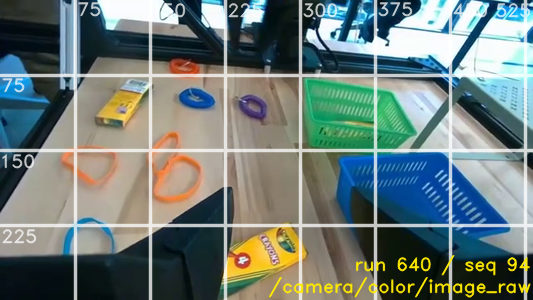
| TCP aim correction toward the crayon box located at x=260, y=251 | 1 inch left / 5 inches down |
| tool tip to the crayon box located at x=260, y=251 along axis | 4 inches |
